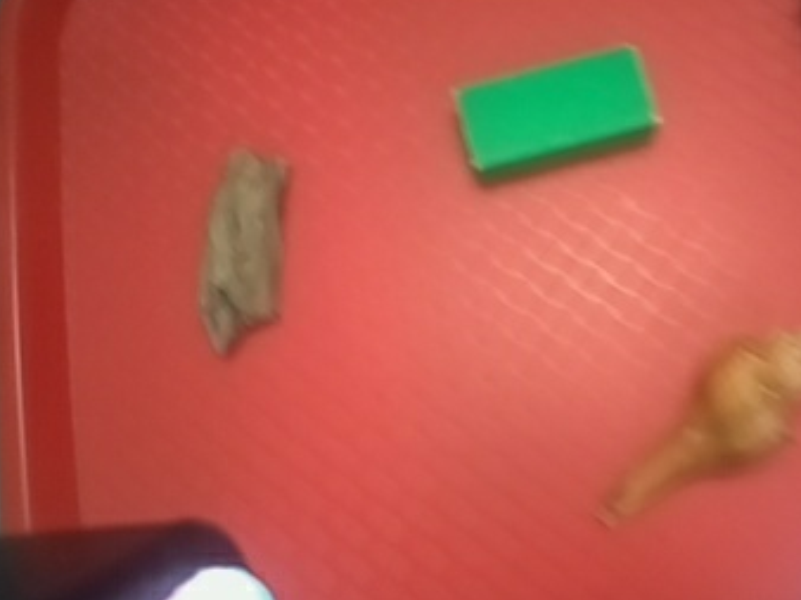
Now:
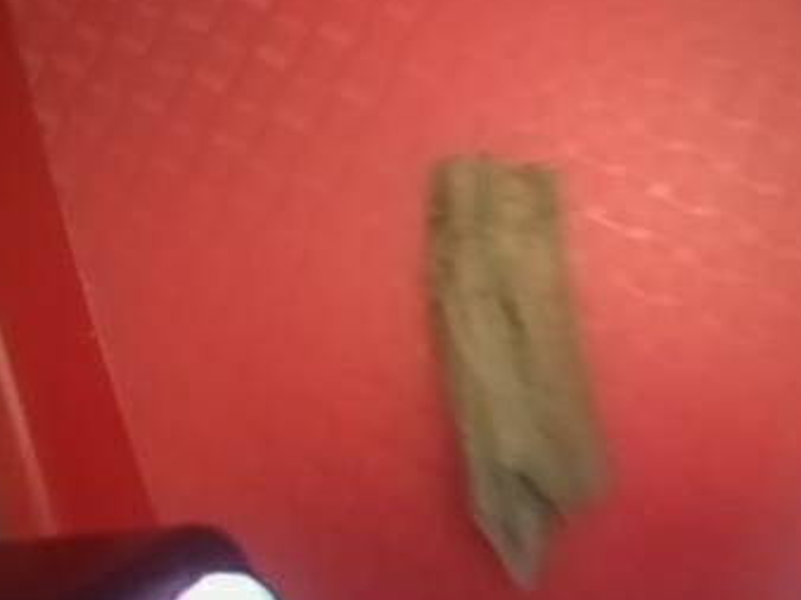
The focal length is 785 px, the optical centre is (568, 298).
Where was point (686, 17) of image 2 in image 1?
[375, 101]
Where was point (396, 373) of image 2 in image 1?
[192, 248]
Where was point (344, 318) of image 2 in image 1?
[175, 218]
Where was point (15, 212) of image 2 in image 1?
[37, 142]
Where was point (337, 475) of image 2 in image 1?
[151, 292]
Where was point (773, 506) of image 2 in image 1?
[357, 346]
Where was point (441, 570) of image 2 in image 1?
[188, 347]
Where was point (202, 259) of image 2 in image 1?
[117, 180]
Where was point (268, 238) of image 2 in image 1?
[150, 175]
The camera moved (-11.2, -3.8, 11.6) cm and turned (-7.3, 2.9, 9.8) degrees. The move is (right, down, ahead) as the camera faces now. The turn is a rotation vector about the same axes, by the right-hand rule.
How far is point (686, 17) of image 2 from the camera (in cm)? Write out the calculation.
Same point in image 1: (375, 101)
Lens distortion: small
Without the rotation = (375, 101) rotated by (7.3, -2.9, -9.8) degrees = (283, 29)
Disparity in x = 283 - 686 = -403 px
Pixels from centre = 283 - 568 = -285 px
Depth = (focal length · move right - pixels from centre · move ahead) / disparity = (785 · (-11.2) - (-285) · 11.6) / (-403) = (-8792 - (-3306)) / (-403) = -5486 / (-403) = 13.6 cm
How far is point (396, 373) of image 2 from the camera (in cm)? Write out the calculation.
Same point in image 1: (192, 248)
Lens distortion: small
Without the rotation = (192, 248) rotated by (7.3, -2.9, -9.8) degrees = (126, 215)
Disparity in x = 126 - 396 = -270 px
Pixels from centre = 126 - 568 = -442 px
Depth = (focal length · move right - pixels from centre · move ahead) / disparity = (785 · (-11.2) - (-442) · 11.6) / (-270) = (-8792 - (-5127.2)) / (-270) = -3664.8 / (-270) = 13.6 cm
